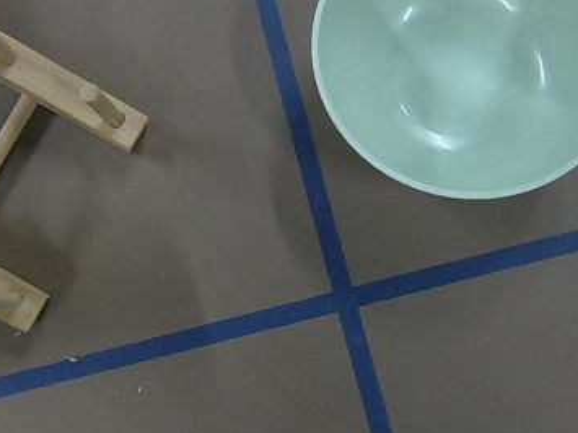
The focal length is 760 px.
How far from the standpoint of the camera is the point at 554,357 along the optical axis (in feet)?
1.181

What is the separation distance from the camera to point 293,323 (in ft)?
1.211

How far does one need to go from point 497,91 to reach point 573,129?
0.047 meters

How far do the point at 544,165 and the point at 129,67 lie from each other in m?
0.210

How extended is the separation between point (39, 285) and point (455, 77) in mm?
229

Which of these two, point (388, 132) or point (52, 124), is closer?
point (388, 132)

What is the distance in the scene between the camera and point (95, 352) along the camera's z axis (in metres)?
0.373

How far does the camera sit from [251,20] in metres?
0.389

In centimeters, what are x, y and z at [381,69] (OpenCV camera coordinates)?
(4.4, -7.0, 36.1)

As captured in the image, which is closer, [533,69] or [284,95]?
[533,69]

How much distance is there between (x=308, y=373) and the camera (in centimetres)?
36.6

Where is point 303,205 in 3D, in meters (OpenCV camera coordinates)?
(0.007, -0.005, 0.376)

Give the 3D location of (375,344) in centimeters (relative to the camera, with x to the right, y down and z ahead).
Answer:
(4.1, 6.2, 36.5)

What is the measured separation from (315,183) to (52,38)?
0.520 feet

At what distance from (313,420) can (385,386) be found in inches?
1.49

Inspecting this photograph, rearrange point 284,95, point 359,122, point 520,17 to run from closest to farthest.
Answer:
point 359,122, point 520,17, point 284,95

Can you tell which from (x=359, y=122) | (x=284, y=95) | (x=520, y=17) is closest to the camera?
(x=359, y=122)

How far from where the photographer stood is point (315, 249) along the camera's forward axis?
37.3 cm

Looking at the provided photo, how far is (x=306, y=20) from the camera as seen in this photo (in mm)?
387

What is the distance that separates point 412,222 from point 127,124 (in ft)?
0.482

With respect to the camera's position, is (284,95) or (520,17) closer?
(520,17)

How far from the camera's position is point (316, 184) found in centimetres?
37.6

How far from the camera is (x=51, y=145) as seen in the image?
15.24 inches
